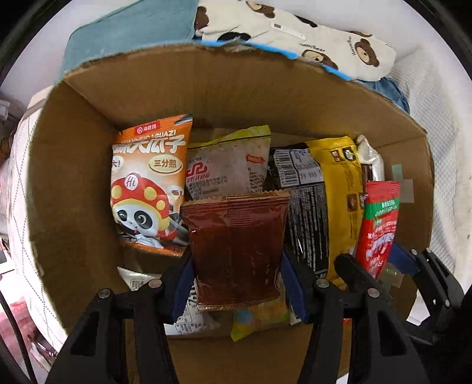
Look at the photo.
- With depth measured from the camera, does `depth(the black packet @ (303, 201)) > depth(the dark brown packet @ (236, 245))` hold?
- Yes.
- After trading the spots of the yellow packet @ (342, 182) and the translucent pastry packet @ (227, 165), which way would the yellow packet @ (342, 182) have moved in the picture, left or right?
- Left.
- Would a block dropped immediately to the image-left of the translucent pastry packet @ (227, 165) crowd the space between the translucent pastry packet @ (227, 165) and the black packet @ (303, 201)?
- No.
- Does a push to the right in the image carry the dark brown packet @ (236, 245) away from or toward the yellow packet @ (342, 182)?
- Toward.
